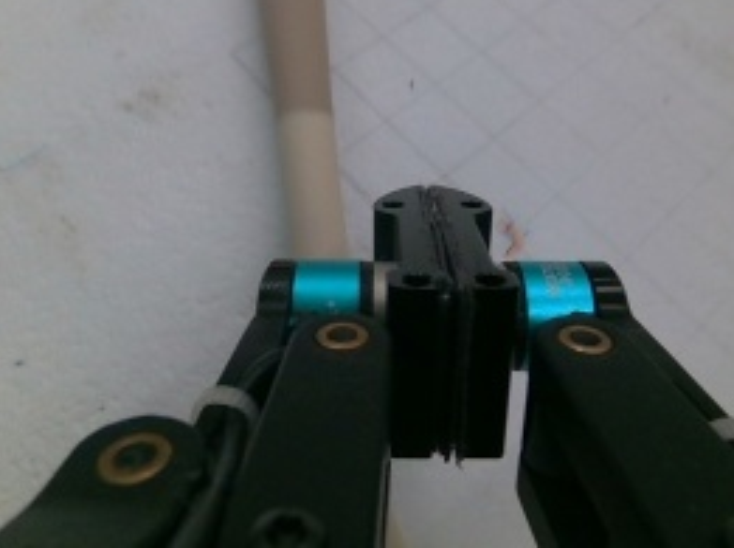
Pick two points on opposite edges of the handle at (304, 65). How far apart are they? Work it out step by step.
True size ≈ 1.7 cm
Endpoints: (268, 69), (327, 63)
Size in the image = √((327 - 268)² + (69 - 63)²) = 59 px
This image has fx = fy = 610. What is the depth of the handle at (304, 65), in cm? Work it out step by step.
Distance = focal length · true size / size in the image = 610 · 1.7 / 59 = 17.6 cm
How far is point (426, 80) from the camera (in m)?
0.18
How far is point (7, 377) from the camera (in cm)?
13.7
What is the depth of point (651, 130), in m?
0.17
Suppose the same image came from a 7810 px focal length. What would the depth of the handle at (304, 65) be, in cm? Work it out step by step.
Distance = focal length · true size / size in the image = 7810 · 1.7 / 59 = 225.0 cm
